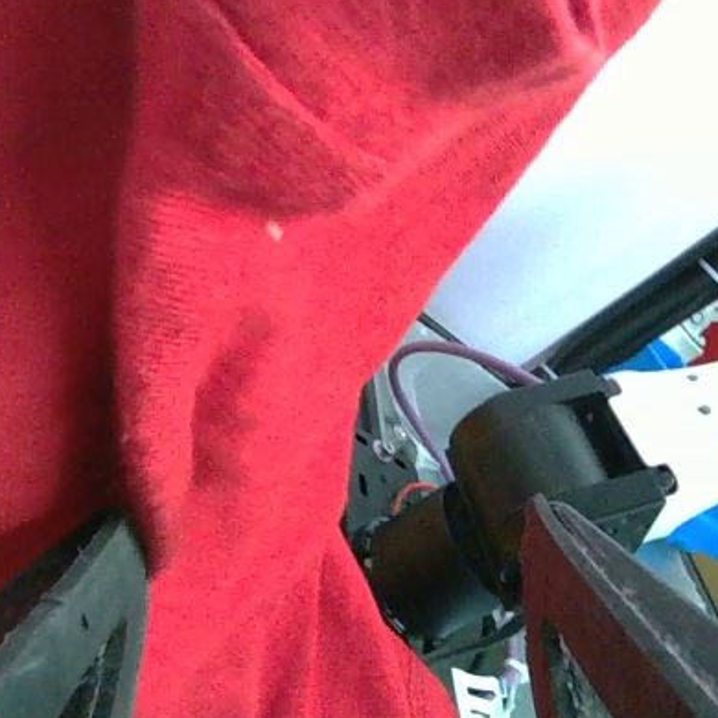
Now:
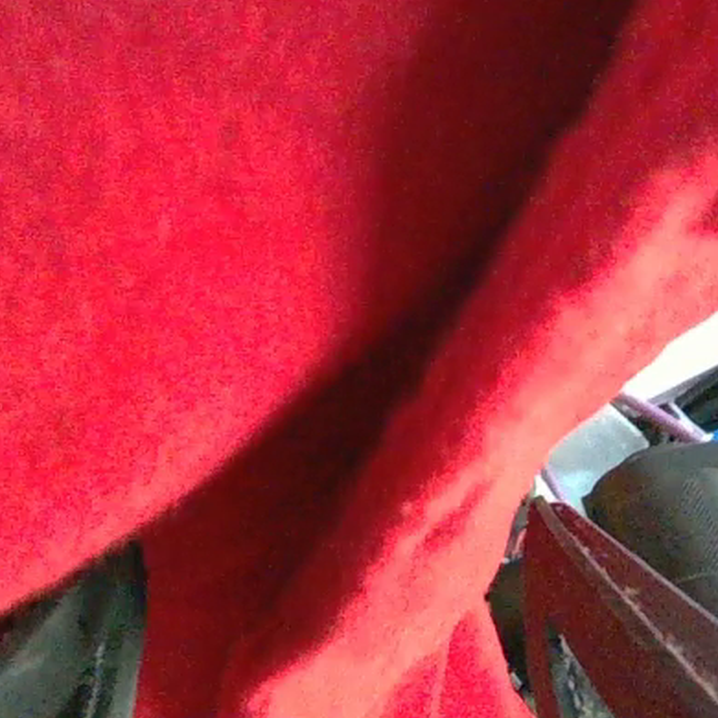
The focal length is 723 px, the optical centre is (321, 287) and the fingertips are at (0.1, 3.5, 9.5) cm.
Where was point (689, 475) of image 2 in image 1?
[526, 413]
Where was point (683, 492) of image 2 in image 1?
[522, 428]
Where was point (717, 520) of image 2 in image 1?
[551, 448]
